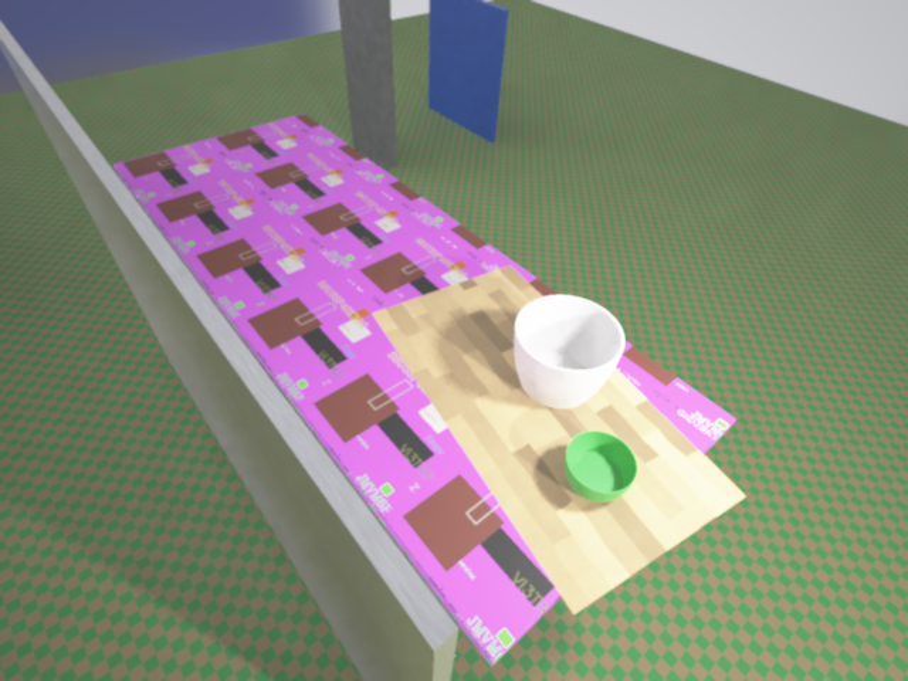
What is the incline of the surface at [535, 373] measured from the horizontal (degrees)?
84°
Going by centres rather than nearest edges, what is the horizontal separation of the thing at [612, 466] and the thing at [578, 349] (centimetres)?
21.3 cm
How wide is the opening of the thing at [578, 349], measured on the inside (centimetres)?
18.1 cm
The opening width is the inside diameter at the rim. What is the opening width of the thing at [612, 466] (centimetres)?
10.9 cm
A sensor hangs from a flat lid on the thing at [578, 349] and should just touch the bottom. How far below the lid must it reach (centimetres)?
12.9 cm
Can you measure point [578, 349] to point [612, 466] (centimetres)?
25.0 cm
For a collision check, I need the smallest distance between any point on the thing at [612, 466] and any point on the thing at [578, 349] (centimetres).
6.9 cm
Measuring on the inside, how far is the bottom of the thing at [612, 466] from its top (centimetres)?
4.8 cm
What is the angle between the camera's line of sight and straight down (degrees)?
44°
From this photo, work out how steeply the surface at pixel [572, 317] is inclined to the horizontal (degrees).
83°
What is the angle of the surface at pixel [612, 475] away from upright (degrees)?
89°
